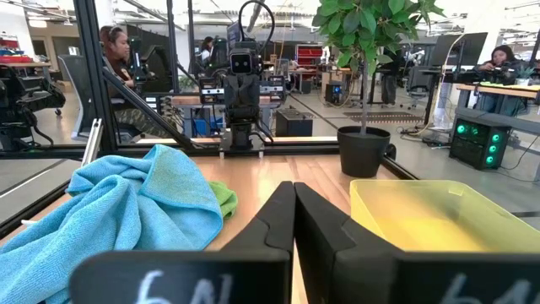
Q1. Is the surface at (239, 259) more remote from the camera than the surface at (474, 118)? Yes or no?
A1. no

Q2. Estimate depth: the surface at (357, 181). Reply in plain English.
A2. The z-distance from the camera to the surface at (357, 181) is 0.45 m.

Q3. Which one is farther, camera-wise: the surface at (31, 280) or the surface at (446, 45)? Reply in plain English.
A3. In this photo, of the surface at (31, 280) and the surface at (446, 45), the more distant one is the surface at (446, 45).

Q4. Tell me how far into the scene the surface at (535, 172) sits, measured from the camera. Reply in plain English.
A4. The scene depth at the surface at (535, 172) is 2.89 m.

Q5. So how far away from us is the surface at (445, 127) in this picture? Reply in plain English.
A5. The surface at (445, 127) lies at roughly 3.86 m from the camera.

